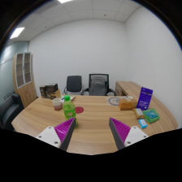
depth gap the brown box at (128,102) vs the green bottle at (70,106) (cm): 17.7
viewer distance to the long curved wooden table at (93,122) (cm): 42.6
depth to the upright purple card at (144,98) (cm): 46.9
